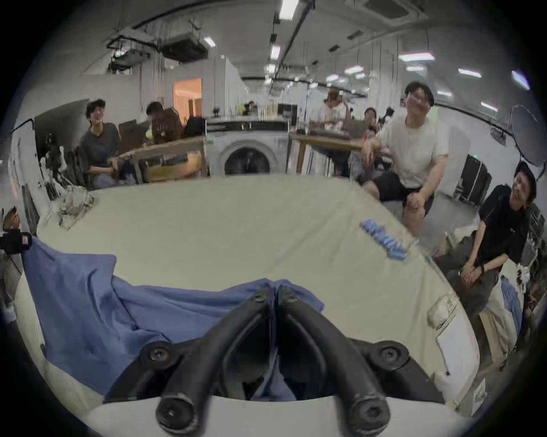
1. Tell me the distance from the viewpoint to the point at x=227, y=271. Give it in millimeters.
The depth is 341 mm.
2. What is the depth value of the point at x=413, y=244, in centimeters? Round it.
Maybe 43 cm.
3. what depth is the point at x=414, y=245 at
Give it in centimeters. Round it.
About 43 cm.
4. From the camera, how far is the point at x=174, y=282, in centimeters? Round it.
It's roughly 30 cm from the lens.
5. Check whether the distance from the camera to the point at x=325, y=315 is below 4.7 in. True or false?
False
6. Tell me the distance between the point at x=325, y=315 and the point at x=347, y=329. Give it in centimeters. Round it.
Best guess: 5 cm.
